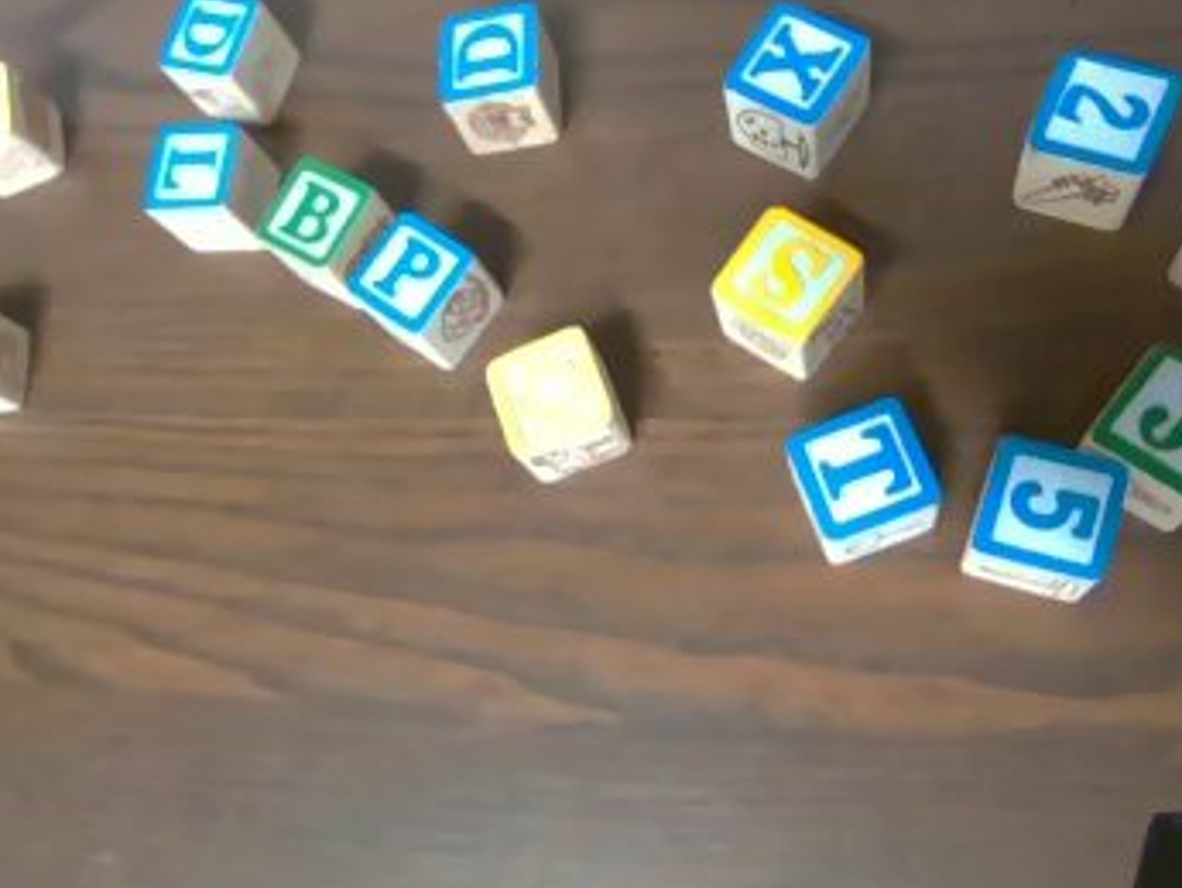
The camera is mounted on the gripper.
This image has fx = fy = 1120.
### After a horizontal mirror of the image, is the blue-framed cube seen at column 861, row 468 found to the left or right of the pale-yellow-topped cube seen at column 563, row 423?
left

### Claim one: the blue-framed cube seen at column 861, row 468 sits left of the pale-yellow-topped cube seen at column 563, row 423. Claim two: the blue-framed cube seen at column 861, row 468 sits right of the pale-yellow-topped cube seen at column 563, row 423. Which claim is false, the second claim or the first claim?
the first claim

